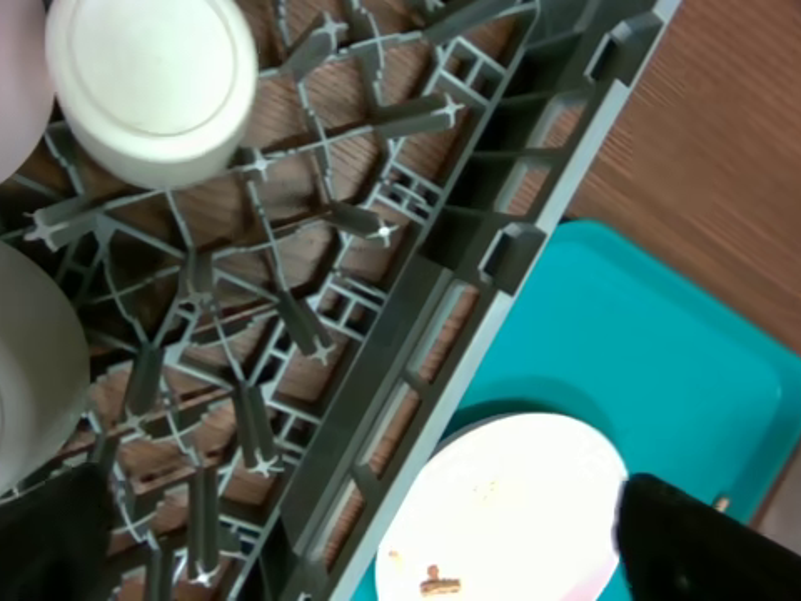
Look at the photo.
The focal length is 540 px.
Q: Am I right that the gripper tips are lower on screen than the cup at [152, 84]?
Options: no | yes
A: yes
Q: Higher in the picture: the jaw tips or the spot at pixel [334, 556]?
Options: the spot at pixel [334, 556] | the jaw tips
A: the jaw tips
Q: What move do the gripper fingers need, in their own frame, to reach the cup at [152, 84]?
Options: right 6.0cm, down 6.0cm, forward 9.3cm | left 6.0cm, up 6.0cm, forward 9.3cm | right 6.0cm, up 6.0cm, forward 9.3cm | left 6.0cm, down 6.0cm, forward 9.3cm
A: left 6.0cm, up 6.0cm, forward 9.3cm
